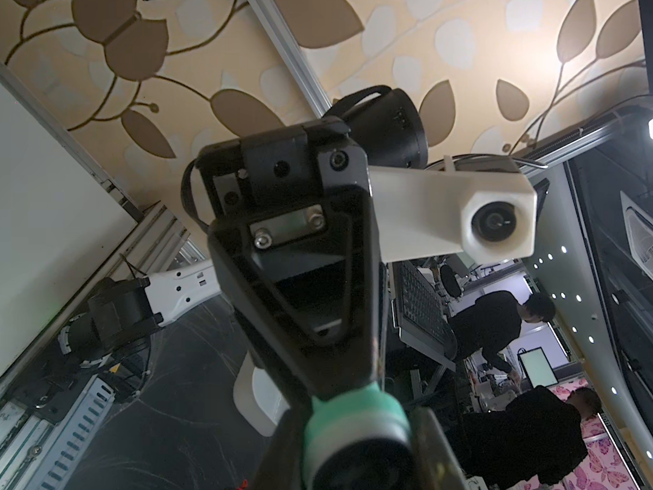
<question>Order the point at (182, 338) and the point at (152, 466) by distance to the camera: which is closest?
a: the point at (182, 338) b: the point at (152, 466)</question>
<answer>b: the point at (152, 466)</answer>
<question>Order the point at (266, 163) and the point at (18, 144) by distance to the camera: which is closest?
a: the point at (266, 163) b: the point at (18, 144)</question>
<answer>a: the point at (266, 163)</answer>
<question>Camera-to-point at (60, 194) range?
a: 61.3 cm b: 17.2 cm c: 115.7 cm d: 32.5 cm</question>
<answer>a: 61.3 cm</answer>
